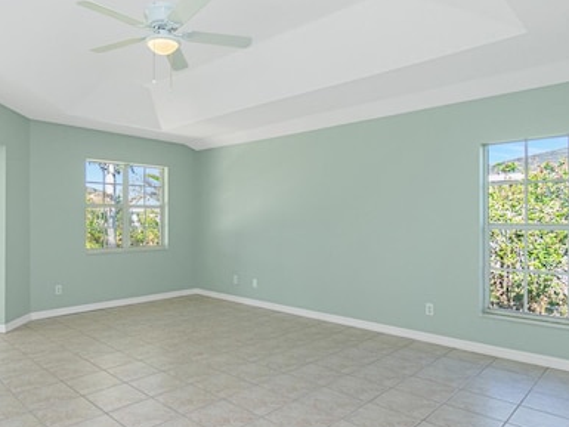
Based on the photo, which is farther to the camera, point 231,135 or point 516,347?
point 231,135

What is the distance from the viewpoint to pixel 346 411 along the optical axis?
3.00 m

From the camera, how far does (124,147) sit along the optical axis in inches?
237

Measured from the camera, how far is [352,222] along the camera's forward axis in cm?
544

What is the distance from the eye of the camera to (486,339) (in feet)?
14.9

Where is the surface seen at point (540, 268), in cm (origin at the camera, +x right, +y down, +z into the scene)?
(240, 53, 450)

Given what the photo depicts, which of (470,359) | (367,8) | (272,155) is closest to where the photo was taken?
(367,8)

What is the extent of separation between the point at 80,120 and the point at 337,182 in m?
3.46

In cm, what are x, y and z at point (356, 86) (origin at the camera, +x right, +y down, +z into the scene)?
(68, -126, 432)

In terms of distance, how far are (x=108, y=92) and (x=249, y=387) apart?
12.4ft

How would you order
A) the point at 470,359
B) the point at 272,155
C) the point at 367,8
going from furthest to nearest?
the point at 272,155 → the point at 470,359 → the point at 367,8

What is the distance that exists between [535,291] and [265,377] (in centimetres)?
280

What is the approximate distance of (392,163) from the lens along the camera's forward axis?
16.9ft

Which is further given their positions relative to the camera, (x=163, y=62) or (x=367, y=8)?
(x=163, y=62)

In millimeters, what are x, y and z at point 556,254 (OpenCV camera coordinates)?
(2496, 393, 4430)

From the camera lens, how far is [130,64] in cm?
437

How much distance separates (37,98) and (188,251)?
3.64 meters

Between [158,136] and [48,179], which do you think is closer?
[48,179]

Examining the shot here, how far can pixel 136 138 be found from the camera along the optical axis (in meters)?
6.17

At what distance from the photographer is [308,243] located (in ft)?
19.2

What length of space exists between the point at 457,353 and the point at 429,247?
1114 millimetres

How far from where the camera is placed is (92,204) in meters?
5.69

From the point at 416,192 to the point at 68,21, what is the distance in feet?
13.0
